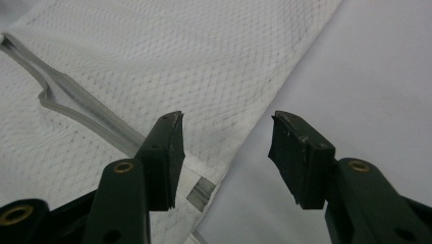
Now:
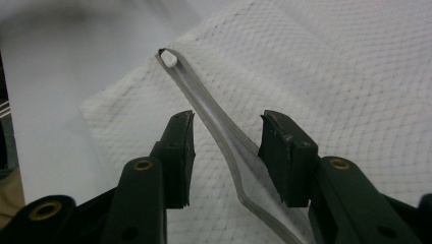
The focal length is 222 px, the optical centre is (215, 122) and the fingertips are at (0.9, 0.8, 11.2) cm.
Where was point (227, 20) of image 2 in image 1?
[51, 5]
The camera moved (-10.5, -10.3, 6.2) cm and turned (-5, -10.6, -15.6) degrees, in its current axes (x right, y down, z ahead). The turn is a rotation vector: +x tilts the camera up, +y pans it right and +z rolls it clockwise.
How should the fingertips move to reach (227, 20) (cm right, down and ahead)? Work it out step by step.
In image 1: (51, 5)
Lens distortion: small
With the camera's turn undone = (51, 5) rotated by (5, 10.6, 15.6) degrees = (137, -41)
Disparity in x = 137 - 227 = -90 px
Pixels from centre = 137 - 215 = -78 px
Depth = (focal length × move right - pixels from centre × move ahead) / disparity = (222 × (-10.5) - (-78) × 6.2) / (-90) = (-2331 - (-483.6)) / (-90) = -1847.4 / (-90) = 20.5 cm
Right of the camera = (x - centre x) × depth / focal length = (227 - 215) × 20.5 / 222 = 1.1 cm
Down from the camera = (y - centre y) × depth / focal length = (20 - 122) × 20.5 / 222 = -9.4 cm
Offset = (right, down, depth) - fingertips = (1.1, -9.4, 20.5) - (0.9, 0.8, 11.2) = (0.2, -10.2, 9.3) cm
Between the fingers? no
